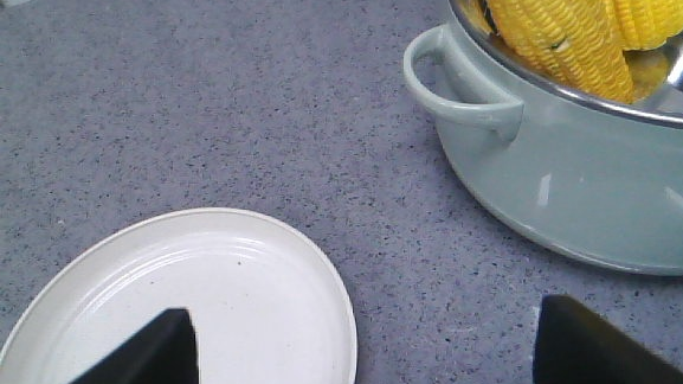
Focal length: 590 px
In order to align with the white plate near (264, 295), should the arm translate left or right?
left

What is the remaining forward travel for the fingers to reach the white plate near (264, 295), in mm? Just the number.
210

